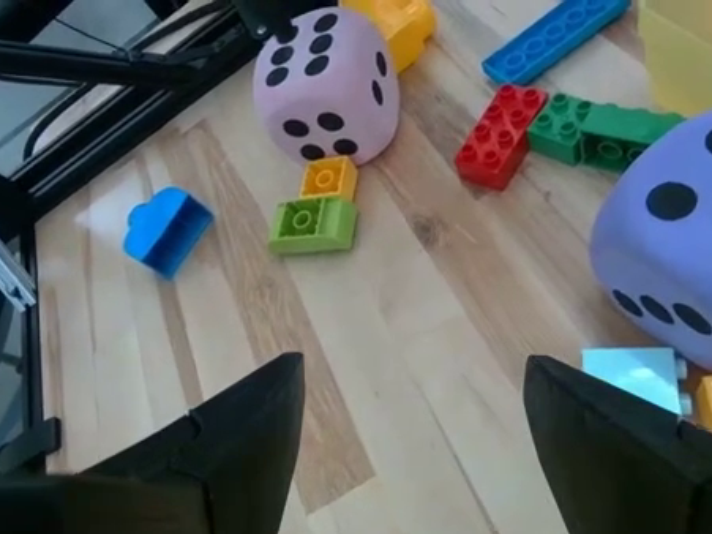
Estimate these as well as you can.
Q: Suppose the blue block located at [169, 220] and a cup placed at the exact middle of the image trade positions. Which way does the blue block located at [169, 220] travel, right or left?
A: Right
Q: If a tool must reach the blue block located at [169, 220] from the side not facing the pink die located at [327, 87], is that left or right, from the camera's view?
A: Left
